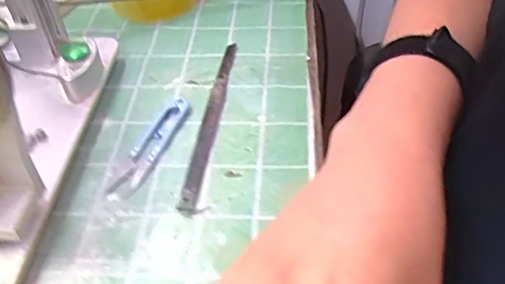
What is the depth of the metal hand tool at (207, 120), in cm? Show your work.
Edges: (236, 43), (186, 214)
Physical size parallel to the image plane ≈ 14.6 cm
Size in the image = √((236 - 186)² + (214 - 43)²) = 178 px
Focal length ≈ 520 px
Depth = focal length · physical size / size in the image = 520 · 14.6 / 178 = 42.7 cm
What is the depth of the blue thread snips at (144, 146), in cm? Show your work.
Edges: (179, 97), (110, 193)
Physical size parallel to the image plane ≈ 9.3 cm
Size in the image = √((179 - 110)² + (193 - 97)²) = 118 px
Depth = focal length · physical size / size in the image = 520 · 9.3 / 118 = 41.0 cm
